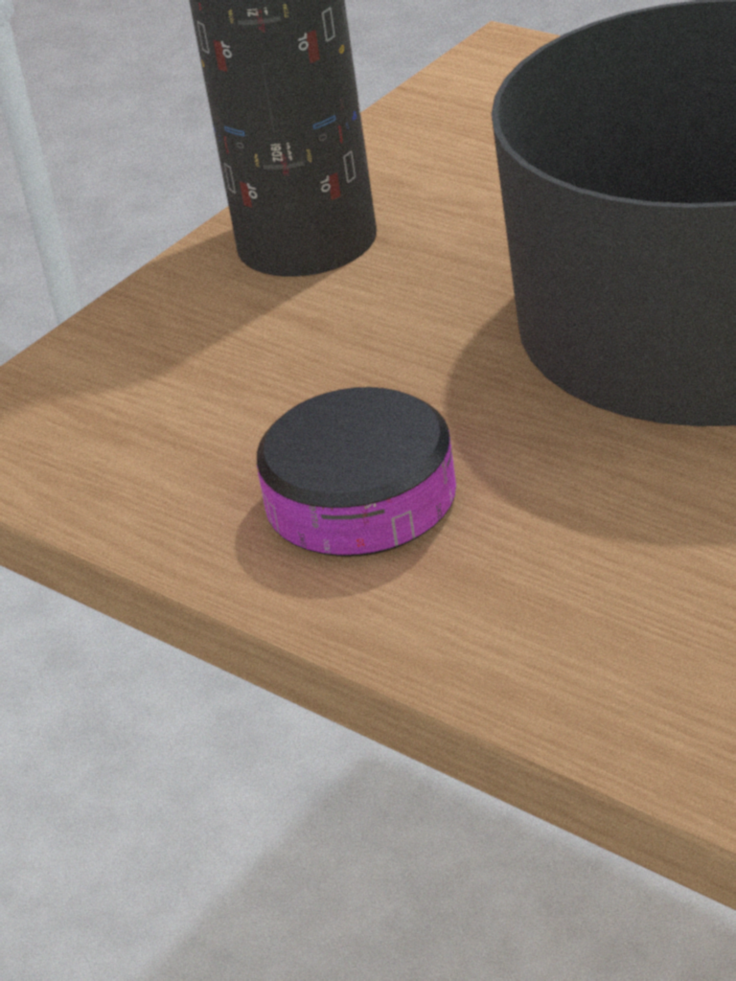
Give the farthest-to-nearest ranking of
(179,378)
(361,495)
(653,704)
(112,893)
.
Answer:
(112,893) → (179,378) → (361,495) → (653,704)

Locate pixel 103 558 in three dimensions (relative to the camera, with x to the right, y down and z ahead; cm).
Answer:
(-11.6, 3.0, 89.6)

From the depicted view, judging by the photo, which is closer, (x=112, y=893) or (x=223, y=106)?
(x=223, y=106)

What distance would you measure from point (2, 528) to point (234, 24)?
267mm

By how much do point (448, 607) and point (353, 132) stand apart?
304 millimetres

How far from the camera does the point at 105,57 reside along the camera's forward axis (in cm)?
284.1

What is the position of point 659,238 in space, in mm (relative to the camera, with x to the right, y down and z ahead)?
(123, -106, 859)

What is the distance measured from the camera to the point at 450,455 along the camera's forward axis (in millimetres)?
882

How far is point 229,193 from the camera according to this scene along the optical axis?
3.466ft

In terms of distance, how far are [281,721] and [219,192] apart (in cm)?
94.5

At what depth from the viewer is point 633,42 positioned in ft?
3.299

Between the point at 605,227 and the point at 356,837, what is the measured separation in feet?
2.806

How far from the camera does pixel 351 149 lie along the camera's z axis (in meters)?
1.037

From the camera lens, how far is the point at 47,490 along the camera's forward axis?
3.088 ft

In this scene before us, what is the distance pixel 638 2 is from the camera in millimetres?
2765

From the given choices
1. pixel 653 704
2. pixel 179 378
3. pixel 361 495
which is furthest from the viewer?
pixel 179 378

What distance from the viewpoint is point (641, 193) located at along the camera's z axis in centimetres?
105.5

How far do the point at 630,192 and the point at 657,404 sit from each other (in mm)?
178

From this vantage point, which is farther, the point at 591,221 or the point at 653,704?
the point at 591,221

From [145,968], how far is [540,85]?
0.829 metres

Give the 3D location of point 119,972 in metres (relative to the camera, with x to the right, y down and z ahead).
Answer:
(-0.188, 0.365, 1.544)

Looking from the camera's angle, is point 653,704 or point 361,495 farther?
point 361,495

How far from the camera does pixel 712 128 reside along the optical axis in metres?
1.036
